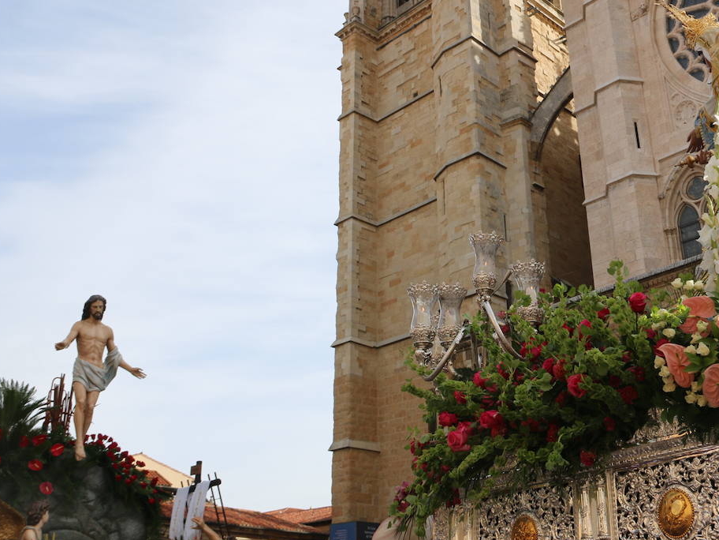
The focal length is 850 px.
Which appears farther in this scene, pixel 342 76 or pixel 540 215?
pixel 342 76

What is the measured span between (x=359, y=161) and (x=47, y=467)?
1638cm

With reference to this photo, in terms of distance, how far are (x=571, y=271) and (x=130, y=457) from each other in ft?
46.6

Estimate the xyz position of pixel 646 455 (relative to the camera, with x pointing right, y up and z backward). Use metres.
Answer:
(1.11, -0.72, -3.26)

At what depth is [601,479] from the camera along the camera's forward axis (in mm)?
3391

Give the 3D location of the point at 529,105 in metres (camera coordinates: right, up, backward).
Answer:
(4.31, 4.17, -21.42)

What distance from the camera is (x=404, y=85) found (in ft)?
80.3

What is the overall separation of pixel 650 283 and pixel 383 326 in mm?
12056

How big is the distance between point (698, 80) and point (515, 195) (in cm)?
518

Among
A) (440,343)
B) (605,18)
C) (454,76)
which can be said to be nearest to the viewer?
(440,343)

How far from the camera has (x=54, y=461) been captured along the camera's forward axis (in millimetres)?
8995

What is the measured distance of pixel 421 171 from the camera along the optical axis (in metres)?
22.9

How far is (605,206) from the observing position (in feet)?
54.3

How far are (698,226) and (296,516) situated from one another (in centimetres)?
2606

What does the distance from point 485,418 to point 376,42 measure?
23.3 m

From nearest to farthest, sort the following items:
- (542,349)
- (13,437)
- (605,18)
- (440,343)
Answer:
(542,349) → (440,343) → (13,437) → (605,18)

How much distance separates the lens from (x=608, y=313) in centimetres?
374

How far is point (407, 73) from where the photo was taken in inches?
964

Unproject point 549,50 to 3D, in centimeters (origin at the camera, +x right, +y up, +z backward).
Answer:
(534, 613, -2362)

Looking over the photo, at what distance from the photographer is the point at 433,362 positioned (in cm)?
535

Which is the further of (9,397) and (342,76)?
(342,76)

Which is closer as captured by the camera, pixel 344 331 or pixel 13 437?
pixel 13 437

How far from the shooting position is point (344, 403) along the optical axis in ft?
68.6
